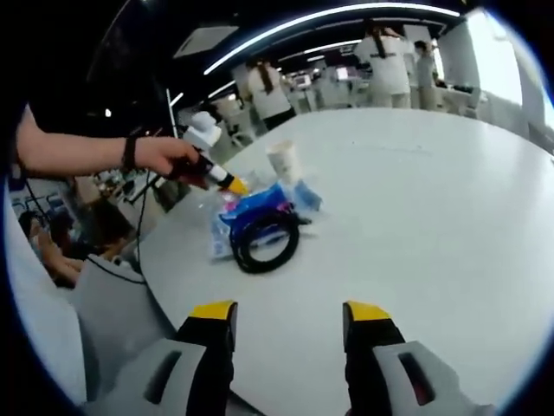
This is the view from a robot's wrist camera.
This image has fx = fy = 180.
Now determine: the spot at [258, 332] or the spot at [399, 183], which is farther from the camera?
the spot at [399, 183]

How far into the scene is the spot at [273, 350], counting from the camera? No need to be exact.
0.16 m

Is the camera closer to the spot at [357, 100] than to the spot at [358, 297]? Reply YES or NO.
NO

